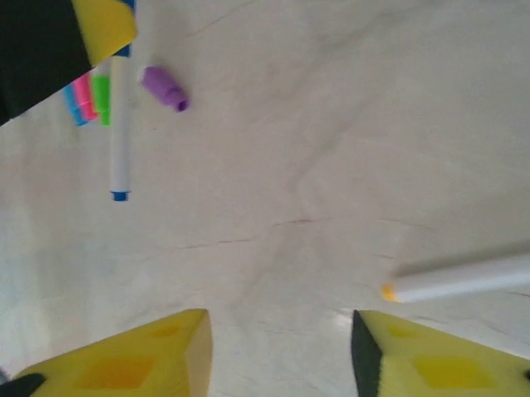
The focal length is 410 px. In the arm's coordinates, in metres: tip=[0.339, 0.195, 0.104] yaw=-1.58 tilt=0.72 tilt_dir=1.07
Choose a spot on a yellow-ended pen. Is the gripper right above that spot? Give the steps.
Yellow-ended pen: at (487, 274)
Going straight down, the gripper lands at: (420, 236)
Error right in the image ≈ 0.025 m
Error up in the image ≈ -0.011 m
Image right, in the arm's axes = (cos(yaw), sin(yaw)) = (cos(-1.58), sin(-1.58)) = (-0.009, -1.000)
Image up, in the arm's axes = (-sin(yaw), cos(yaw)) = (1.000, -0.009)
Move = error right × image right + error up × image up = 0.025 × (-0.009, -1.000) + (-0.011) × (1.000, -0.009) = (-0.011, -0.025) m
New position = tip + move = (0.339, 0.195) + (-0.011, -0.025) = (0.328, 0.170) m
Distance to move = √((-0.011)² + (-0.025)²) = 0.027 m
Lined up (within 0.02 m)? 0.027 ≥ 0.02, so no
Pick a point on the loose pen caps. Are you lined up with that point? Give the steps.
Loose pen caps: at (88, 99)
Going straight down, the gripper lands at: (420, 236)
Error right in the image ≈ -0.240 m
Error up in the image ≈ 0.066 m
Image right, in the arm's axes = (cos(yaw), sin(yaw)) = (cos(-1.58), sin(-1.58)) = (-0.009, -1.000)
Image up, in the arm's axes = (-sin(yaw), cos(yaw)) = (1.000, -0.009)
Move = error right × image right + error up × image up = -0.240 × (-0.009, -1.000) + 0.066 × (1.000, -0.009) = (0.068, 0.239) m
New position = tip + move = (0.339, 0.195) + (0.068, 0.239) = (0.407, 0.434) m
Distance to move = √(0.068² + 0.239²) = 0.248 m
Lined up (within 0.02 m)? 0.248 ≥ 0.02, so no
